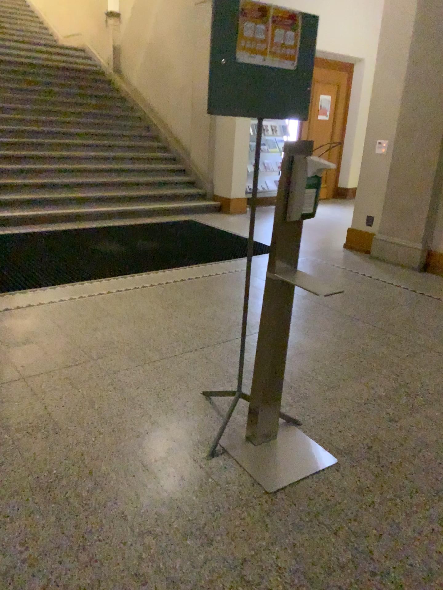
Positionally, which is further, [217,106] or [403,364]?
[403,364]

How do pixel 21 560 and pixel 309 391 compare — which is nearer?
pixel 21 560

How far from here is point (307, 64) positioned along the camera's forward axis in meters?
2.01

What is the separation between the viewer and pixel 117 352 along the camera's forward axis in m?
3.03

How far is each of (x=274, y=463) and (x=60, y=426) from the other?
3.28 feet

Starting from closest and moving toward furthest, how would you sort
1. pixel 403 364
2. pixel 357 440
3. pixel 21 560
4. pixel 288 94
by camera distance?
pixel 21 560, pixel 288 94, pixel 357 440, pixel 403 364

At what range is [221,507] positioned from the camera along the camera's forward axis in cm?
186

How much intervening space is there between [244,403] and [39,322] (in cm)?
165

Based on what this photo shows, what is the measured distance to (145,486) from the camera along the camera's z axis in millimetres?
1942

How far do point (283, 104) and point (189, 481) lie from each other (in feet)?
5.19

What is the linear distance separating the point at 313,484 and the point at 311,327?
5.46 ft

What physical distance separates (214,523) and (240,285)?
2.73 metres

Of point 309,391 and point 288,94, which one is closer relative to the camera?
point 288,94

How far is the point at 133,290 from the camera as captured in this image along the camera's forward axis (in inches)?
162

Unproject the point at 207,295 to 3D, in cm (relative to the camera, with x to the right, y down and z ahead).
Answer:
(-11, 5, 411)

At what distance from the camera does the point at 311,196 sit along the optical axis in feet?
6.00

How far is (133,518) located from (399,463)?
1169 millimetres

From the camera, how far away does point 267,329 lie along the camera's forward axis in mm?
2072

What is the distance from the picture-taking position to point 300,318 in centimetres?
371

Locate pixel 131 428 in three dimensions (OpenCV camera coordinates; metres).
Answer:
(-0.42, 0.66, 2.29)

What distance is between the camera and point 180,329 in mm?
3418

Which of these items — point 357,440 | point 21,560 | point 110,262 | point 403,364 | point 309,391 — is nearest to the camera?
point 21,560

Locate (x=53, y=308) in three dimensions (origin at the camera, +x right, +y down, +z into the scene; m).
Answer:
(-1.25, 0.15, 3.63)
